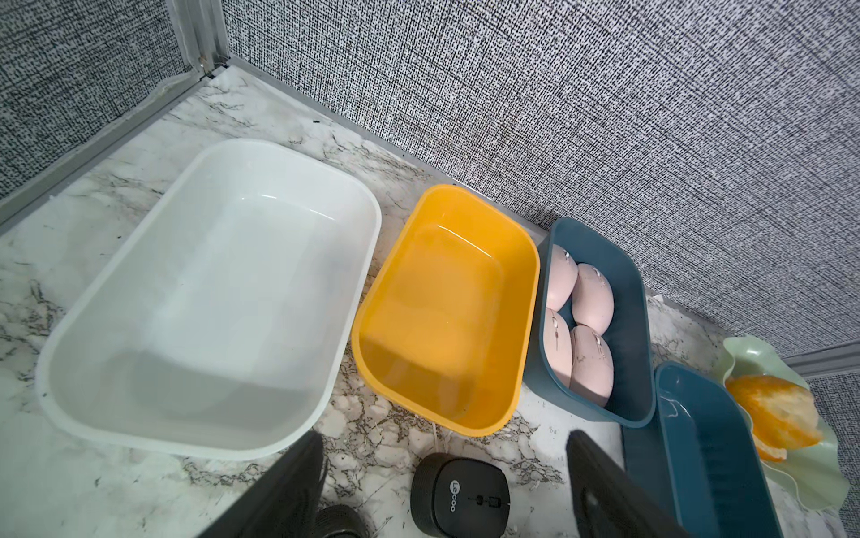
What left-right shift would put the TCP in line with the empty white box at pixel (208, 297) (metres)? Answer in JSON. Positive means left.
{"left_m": 0.207}
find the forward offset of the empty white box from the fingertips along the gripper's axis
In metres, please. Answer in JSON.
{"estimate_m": 0.168}
